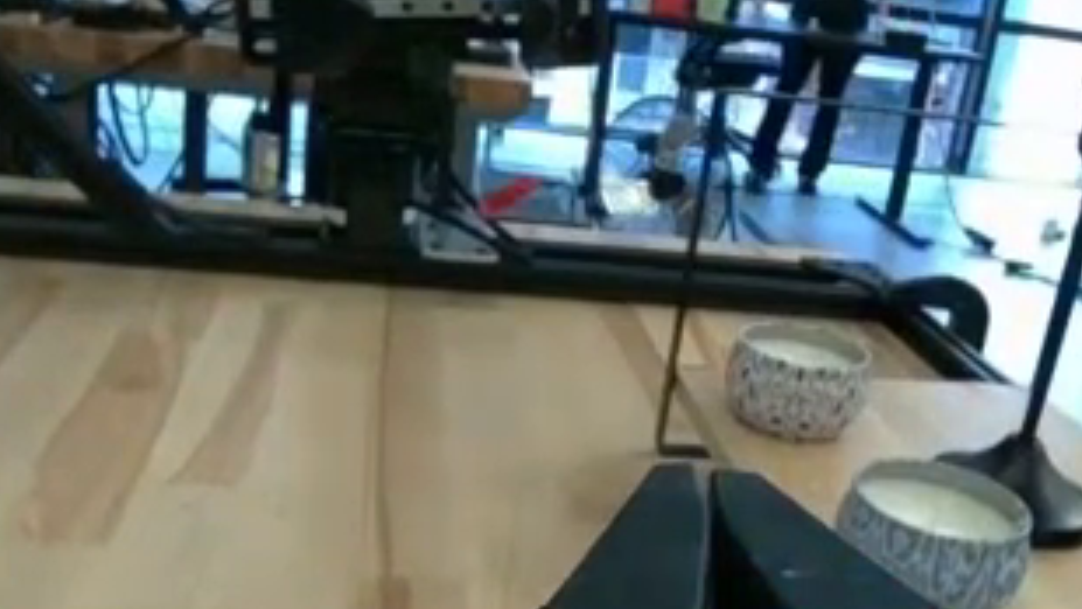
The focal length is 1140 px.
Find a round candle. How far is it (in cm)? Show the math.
Location: (919, 502)
Edge pixels: (864, 485), (1013, 534)
Apparent size = √((1013 − 864)² + (534 − 485)²) = 157 px
Physical size ≈ 5.1 cm
Depth = focal length × physical size ÷ apparent size = 1140 × 5.1 ÷ 157 = 37.0 cm
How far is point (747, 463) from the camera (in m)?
0.459
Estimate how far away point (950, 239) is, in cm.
408.7
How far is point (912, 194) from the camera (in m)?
4.386
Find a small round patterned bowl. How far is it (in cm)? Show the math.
Location: (793, 362)
Edge pixels: (728, 367), (865, 394)
Apparent size = √((865 − 728)² + (394 − 367)²) = 140 px
Physical size ≈ 6.0 cm
Depth = focal length × physical size ÷ apparent size = 1140 × 6.0 ÷ 140 = 48.9 cm
